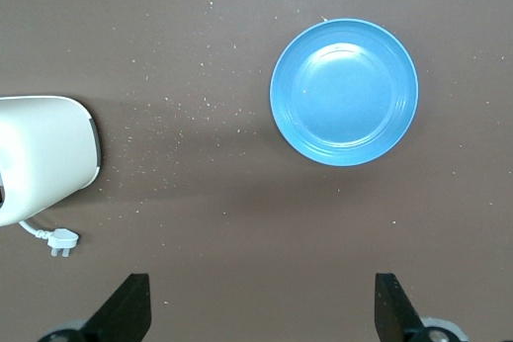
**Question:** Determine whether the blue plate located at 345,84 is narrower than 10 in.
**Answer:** yes

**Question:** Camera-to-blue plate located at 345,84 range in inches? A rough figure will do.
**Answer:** 21 in

